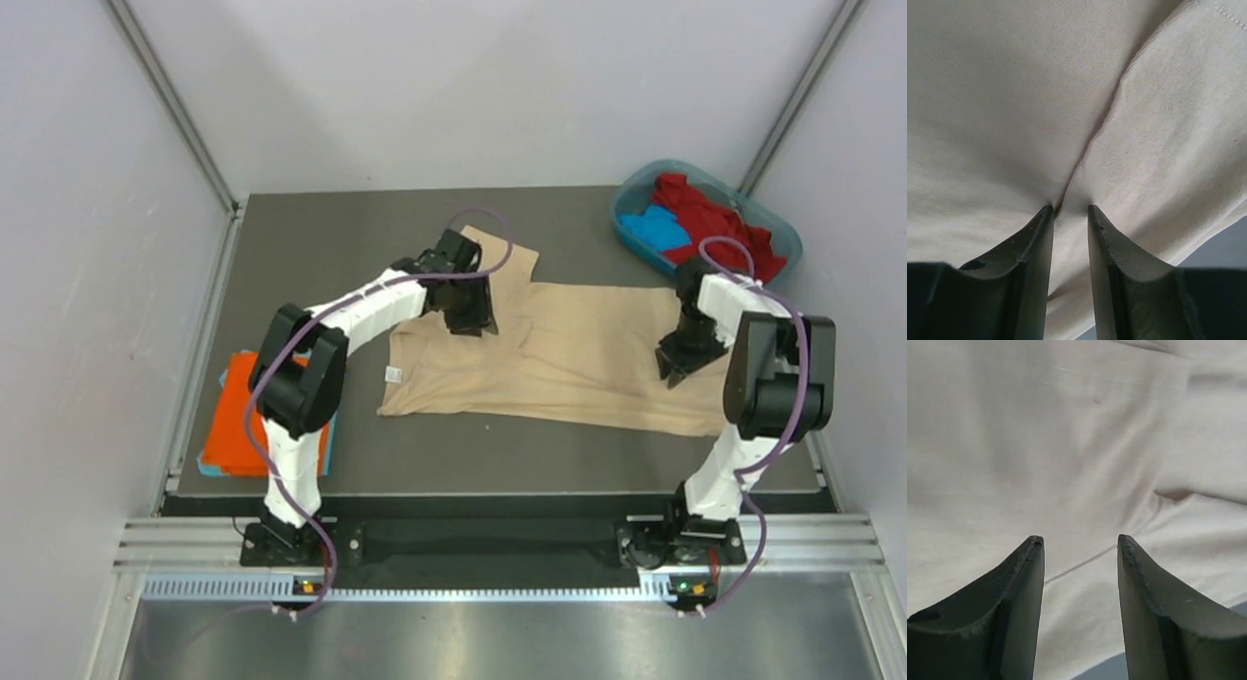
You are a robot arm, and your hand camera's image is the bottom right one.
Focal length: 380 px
left or right the cloth at x=956, y=407:
left
axial distance tip to the cloth at x=956, y=407:
4.4 cm
